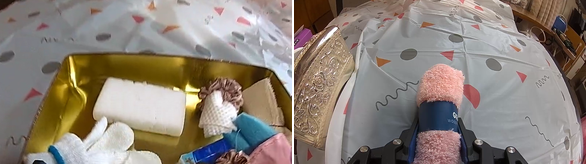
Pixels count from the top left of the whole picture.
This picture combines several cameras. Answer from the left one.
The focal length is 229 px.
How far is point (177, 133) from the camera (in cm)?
23.3
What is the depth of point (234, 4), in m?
0.502
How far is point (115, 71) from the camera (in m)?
0.298
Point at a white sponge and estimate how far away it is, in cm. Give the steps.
Pixel: (140, 105)
Edge pixels: (97, 97), (184, 114)
Size in pixels = sqrt((184 - 97)^2 + (114 - 97)^2) = 89 px
Actual size: about 9.7 cm
Distance = focal length * actual size / size in pixels = 229 * 9.7 / 89 = 25.0 cm
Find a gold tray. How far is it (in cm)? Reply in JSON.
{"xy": [62, 83], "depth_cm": 26.4}
